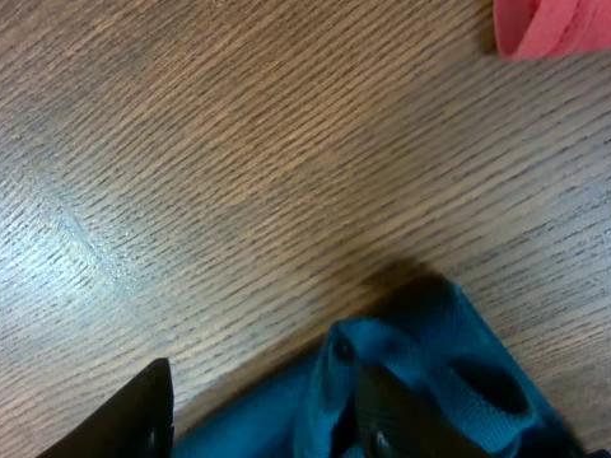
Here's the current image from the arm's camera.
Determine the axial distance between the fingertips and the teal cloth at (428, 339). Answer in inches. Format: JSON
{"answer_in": 0.8}
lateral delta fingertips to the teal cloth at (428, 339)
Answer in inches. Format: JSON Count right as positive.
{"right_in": 1.7}
